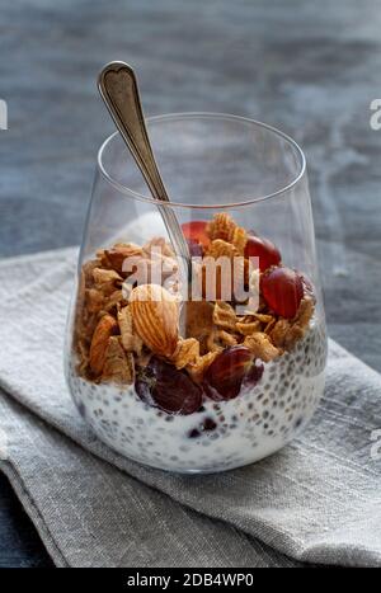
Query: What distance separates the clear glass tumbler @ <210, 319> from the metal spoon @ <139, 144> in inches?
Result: A straight line from the clear glass tumbler @ <210, 319> to the metal spoon @ <139, 144> would be 2.6 inches long.
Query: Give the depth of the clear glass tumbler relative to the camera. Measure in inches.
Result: The camera sees the clear glass tumbler at a depth of 21.0 inches.
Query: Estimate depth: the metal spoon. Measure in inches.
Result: Relative to the camera, the metal spoon sits at a depth of 21.7 inches.
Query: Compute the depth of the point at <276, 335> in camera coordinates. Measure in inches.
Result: The estimated depth of the point at <276, 335> from the camera is 21.4 inches.
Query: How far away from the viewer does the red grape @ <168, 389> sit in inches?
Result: The range from the camera to the red grape @ <168, 389> is 20.9 inches.
